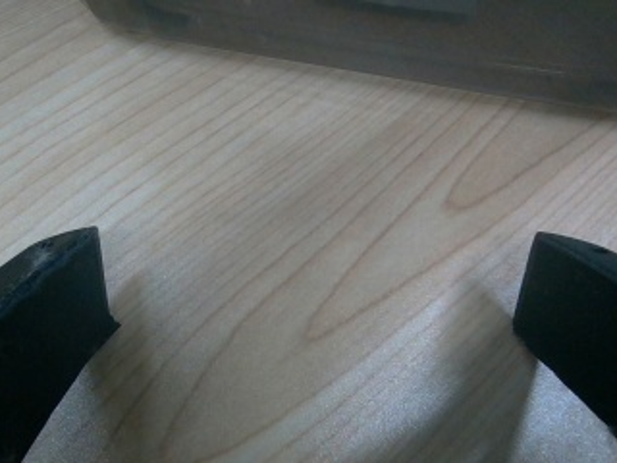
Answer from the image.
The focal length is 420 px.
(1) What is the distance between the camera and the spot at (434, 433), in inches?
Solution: 3.6 inches
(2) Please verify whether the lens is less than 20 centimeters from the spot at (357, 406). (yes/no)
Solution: Yes
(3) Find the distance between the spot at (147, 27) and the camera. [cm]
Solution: 13.0 centimeters
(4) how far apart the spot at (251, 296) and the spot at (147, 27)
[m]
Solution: 0.095 meters
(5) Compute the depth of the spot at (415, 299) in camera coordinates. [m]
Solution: 0.103 meters
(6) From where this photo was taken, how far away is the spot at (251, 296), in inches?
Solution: 3.9 inches
